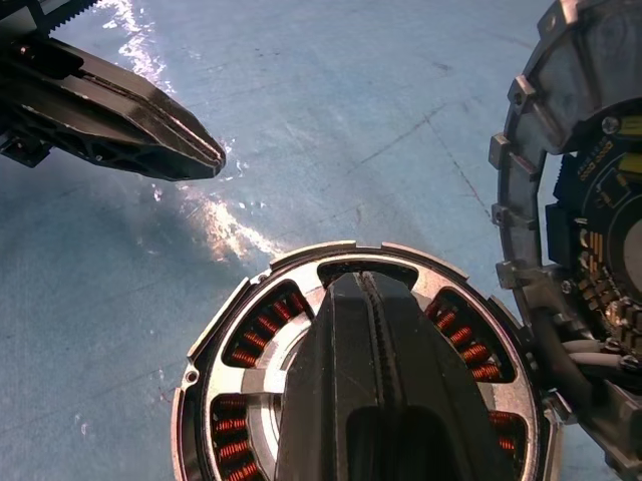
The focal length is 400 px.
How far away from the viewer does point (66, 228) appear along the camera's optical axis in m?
0.166

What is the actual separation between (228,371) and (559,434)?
0.080 m

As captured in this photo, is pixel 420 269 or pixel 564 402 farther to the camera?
pixel 420 269

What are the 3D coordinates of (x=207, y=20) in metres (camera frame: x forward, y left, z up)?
(0.268, 0.075, 0.152)

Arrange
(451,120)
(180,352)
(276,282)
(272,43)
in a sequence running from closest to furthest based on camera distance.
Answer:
(276,282)
(180,352)
(451,120)
(272,43)

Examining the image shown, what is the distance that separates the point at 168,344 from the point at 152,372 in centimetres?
1.0

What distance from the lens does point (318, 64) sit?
0.773 feet

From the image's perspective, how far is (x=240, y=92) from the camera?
22.0 cm

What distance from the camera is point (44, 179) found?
0.597ft

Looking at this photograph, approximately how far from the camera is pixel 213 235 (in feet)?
0.537

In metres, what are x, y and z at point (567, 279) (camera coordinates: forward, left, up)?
(0.090, -0.057, -0.008)

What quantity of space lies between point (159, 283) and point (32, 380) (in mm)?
50

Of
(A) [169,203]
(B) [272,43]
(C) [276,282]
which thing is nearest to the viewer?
(C) [276,282]

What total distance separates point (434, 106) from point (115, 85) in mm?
155

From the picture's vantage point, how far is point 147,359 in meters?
0.134

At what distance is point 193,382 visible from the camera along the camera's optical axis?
97 millimetres

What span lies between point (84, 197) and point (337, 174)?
11.4 cm

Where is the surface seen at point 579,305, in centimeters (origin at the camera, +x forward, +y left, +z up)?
(8.8, -5.9, -1.4)

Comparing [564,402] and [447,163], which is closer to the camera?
[564,402]

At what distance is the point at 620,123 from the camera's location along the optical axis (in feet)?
0.229

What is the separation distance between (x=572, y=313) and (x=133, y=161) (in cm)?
13.3

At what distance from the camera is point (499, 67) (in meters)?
0.232

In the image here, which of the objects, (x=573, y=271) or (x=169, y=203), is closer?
(x=573, y=271)
